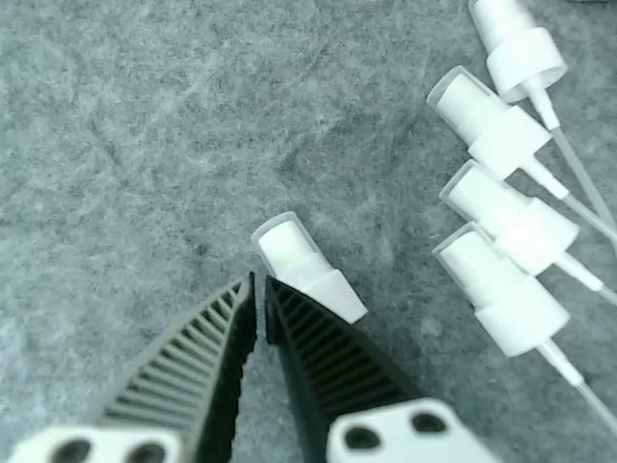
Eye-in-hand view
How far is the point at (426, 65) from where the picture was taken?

Its depth is about 16.9cm.

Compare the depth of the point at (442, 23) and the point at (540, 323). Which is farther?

That would be the point at (442, 23).

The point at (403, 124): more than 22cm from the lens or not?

no

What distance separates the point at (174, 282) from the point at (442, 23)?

Somewhere around 14.4cm.

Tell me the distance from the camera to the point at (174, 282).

Maybe 14.9cm.

